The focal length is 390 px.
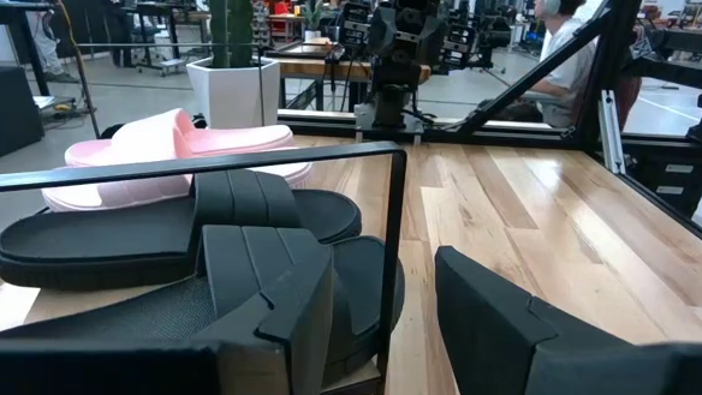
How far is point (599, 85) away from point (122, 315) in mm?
775

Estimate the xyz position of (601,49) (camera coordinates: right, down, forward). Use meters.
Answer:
(0.427, -0.252, 0.654)

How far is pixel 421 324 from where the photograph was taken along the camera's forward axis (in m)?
0.317

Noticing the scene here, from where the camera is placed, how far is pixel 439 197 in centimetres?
53.0

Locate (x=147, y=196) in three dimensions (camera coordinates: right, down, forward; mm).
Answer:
(-176, -1, 336)

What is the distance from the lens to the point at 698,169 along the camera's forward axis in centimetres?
71.1

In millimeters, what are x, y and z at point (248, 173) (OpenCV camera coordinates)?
(-83, -19, 315)

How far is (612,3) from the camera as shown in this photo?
0.620m

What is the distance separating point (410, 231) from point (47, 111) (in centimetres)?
434.2

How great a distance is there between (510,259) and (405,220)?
0.417 ft

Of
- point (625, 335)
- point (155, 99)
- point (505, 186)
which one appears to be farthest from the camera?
point (155, 99)

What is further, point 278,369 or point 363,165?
point 363,165

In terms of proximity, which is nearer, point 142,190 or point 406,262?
point 142,190

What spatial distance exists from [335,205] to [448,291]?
0.235 metres

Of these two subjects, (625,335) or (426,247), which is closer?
(625,335)

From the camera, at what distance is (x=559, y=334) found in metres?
0.060

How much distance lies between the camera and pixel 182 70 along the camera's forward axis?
5.710 meters

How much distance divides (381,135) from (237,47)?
11.37 inches

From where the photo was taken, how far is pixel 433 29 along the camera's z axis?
0.534m

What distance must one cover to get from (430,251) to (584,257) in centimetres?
16.5

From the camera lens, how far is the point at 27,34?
342.2 cm

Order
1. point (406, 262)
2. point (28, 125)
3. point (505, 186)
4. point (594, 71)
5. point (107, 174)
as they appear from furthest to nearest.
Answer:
point (28, 125), point (594, 71), point (505, 186), point (406, 262), point (107, 174)

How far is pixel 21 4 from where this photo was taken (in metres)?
3.267
